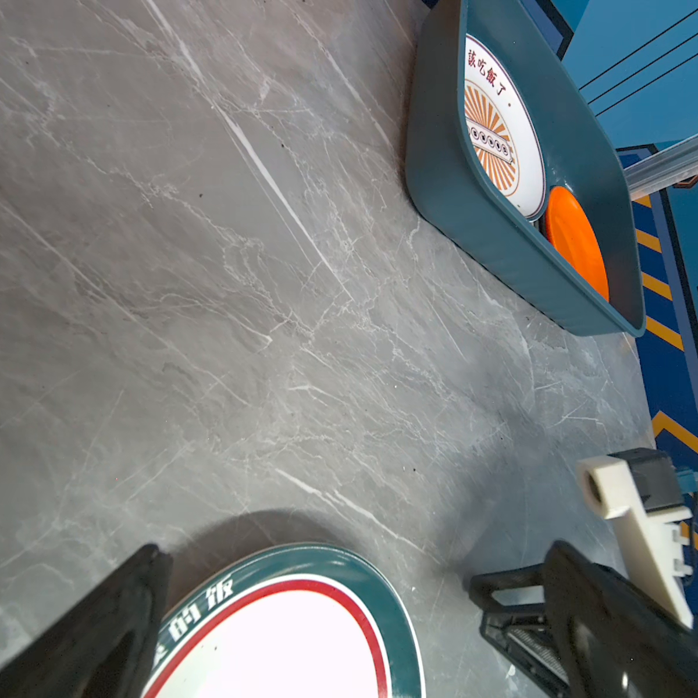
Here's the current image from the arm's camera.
For alignment with the sunburst plate at <500, 132>, the direction of travel is right.
For alignment with the teal-rimmed plate at <295, 634>, the direction of travel is left.
For alignment with the bin at <452, 199>, the direction of travel is right.
